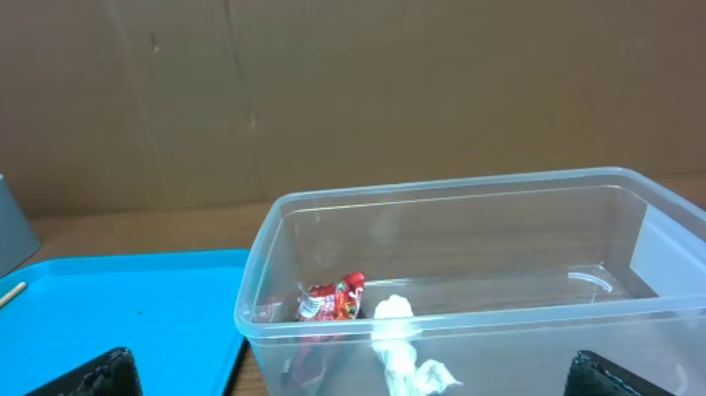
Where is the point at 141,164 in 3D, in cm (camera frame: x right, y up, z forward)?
(-30.1, 4.8, 63.0)

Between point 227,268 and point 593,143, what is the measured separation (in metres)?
0.504

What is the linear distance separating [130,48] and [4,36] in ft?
0.520

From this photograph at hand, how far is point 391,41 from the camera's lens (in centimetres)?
55.6

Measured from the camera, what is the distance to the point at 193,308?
42.8cm

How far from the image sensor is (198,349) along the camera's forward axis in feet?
1.226

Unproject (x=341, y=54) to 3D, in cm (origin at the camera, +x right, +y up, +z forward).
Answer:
(-1.4, 18.0, 56.3)

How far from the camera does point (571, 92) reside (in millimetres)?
580

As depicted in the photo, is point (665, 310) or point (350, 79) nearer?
point (665, 310)

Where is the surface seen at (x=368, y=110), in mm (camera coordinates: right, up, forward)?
(20, 115, 593)

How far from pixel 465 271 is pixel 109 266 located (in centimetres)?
39.4

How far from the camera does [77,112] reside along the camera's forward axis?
60.0cm

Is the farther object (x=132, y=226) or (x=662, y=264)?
(x=132, y=226)

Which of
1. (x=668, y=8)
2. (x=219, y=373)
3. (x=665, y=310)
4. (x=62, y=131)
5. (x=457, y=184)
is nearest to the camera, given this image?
(x=665, y=310)

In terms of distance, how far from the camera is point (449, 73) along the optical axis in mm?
571

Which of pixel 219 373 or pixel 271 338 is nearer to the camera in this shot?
pixel 271 338

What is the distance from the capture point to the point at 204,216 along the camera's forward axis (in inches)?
24.50

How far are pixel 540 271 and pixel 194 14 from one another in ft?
1.607

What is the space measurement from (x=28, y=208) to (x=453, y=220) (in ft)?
2.080

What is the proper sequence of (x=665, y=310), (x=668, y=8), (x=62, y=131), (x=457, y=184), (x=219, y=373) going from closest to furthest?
(x=665, y=310) < (x=219, y=373) < (x=457, y=184) < (x=668, y=8) < (x=62, y=131)

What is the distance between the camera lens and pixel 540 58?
0.562m

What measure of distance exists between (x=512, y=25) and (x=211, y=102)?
15.45 inches

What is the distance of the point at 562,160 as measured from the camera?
61.8 centimetres
